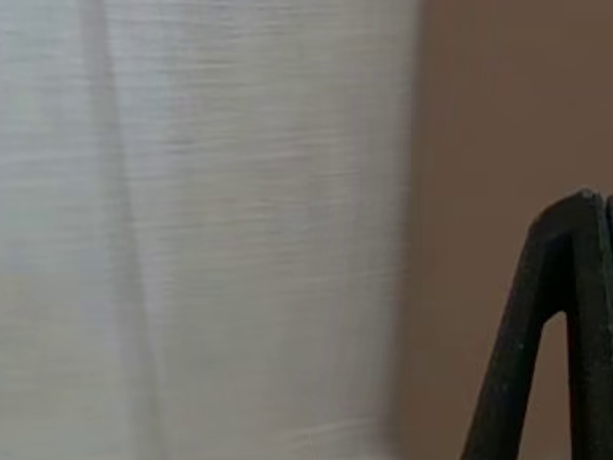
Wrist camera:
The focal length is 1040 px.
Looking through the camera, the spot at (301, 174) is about 25 centimeters away.
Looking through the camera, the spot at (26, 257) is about 24 centimeters away.
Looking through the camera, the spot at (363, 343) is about 26 centimeters away.
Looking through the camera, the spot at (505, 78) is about 23 centimeters away.
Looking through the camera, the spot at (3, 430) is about 24 centimeters away.
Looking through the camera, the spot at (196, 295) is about 25 centimeters away.
